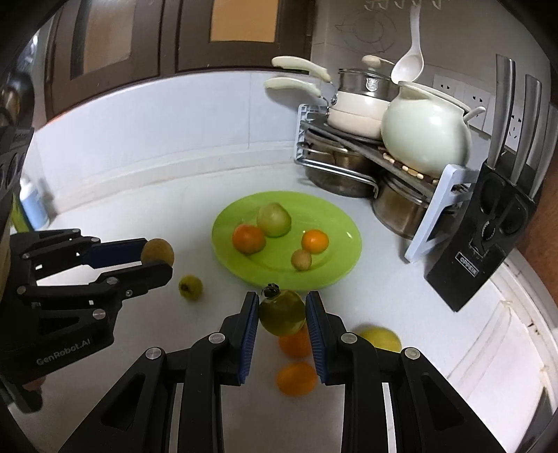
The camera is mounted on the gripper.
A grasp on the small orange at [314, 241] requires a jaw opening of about 3.7 centimetres.
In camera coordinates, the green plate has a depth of 26.6 centimetres.
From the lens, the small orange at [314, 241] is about 28.2 centimetres away.
